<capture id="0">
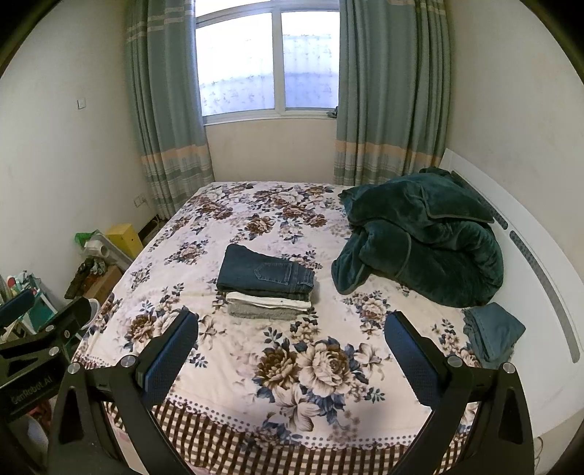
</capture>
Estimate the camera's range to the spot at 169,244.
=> approx. 115.2 cm
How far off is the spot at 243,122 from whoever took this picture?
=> approx. 165.9 cm
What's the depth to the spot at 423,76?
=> approx. 106.1 cm
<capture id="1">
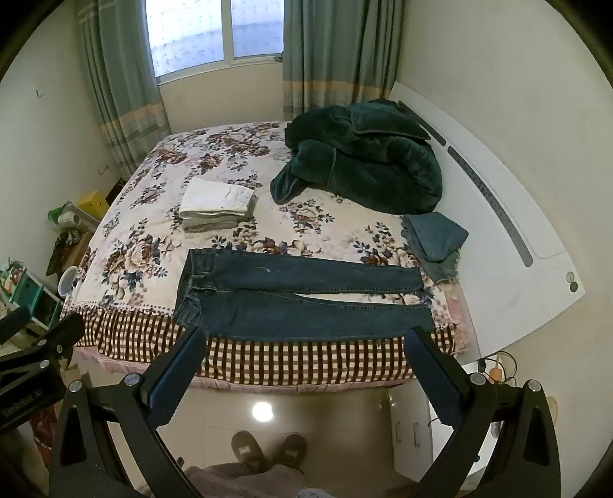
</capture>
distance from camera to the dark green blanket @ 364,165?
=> approx. 99.8 cm
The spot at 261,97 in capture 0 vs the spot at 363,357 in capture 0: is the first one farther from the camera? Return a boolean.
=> true
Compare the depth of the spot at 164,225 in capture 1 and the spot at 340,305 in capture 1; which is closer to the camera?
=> the spot at 340,305 in capture 1
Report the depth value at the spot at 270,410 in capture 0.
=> approx. 52.4 cm
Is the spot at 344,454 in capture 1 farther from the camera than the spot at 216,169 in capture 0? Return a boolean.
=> false
